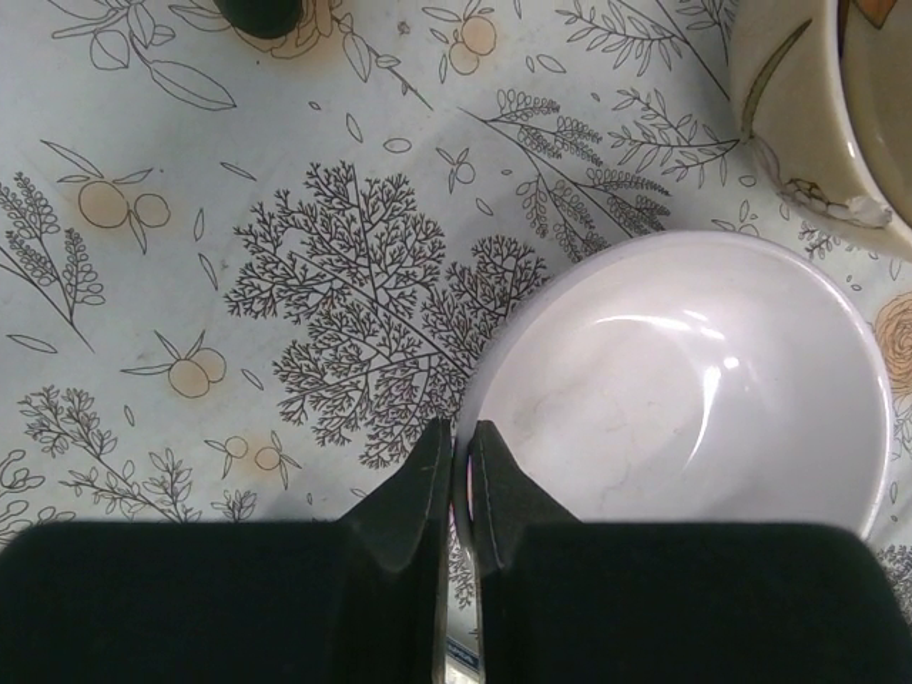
By how much should the gripper move forward to bring its tips level with the white bowl at (680,378)?
Answer: 2.3 centimeters
Is the target, the white bowl at (680,378), left or right of where the fingers are?
Answer: right
